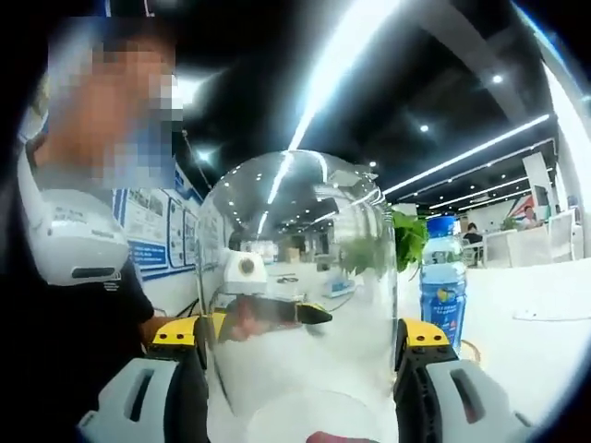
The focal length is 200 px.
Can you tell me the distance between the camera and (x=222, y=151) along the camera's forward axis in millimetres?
3115

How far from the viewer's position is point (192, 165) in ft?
11.004

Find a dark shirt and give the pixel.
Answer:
[82,323]

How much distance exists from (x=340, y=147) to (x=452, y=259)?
3434 millimetres

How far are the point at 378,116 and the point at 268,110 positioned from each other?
1.582 metres

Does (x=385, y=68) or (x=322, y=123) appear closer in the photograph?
(x=385, y=68)

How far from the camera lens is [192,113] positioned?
82.48 inches

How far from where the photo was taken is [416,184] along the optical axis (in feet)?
13.809

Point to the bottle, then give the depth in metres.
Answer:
(443, 281), 0.181 metres

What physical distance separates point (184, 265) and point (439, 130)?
4977mm

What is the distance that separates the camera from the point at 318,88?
188.4 cm

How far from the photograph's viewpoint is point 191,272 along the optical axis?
132.69 inches

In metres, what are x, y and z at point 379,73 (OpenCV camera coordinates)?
(0.898, -1.821, 1.636)

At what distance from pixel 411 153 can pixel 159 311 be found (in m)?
4.676

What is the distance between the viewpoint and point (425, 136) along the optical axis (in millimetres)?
2615

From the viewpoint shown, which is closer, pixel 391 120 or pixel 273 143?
pixel 391 120

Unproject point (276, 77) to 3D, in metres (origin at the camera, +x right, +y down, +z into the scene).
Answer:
(-0.307, -1.721, 1.730)

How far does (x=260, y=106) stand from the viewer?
7.180ft
